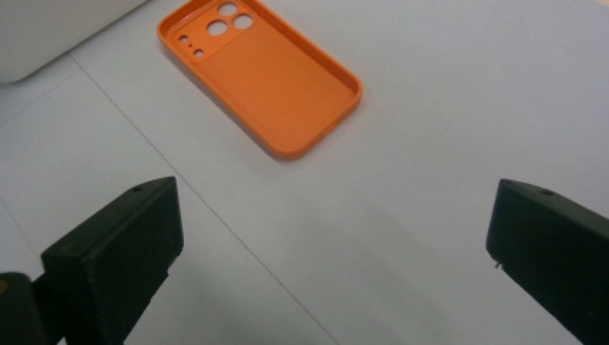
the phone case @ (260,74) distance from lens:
22cm
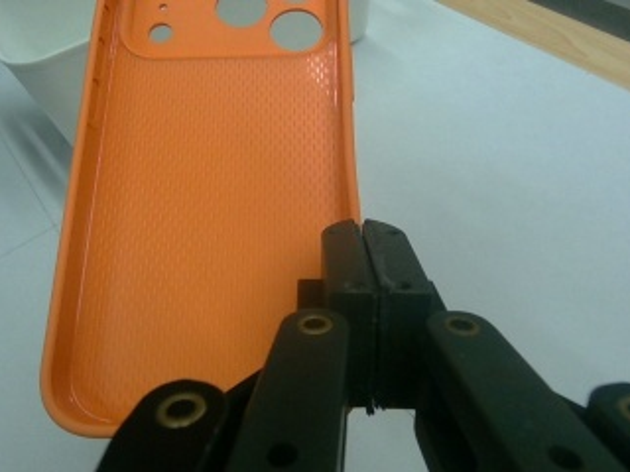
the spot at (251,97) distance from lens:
15cm
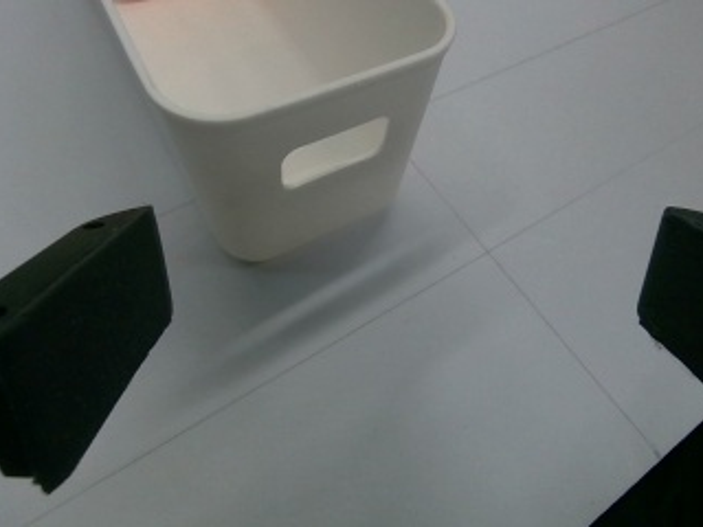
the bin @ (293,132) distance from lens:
14cm
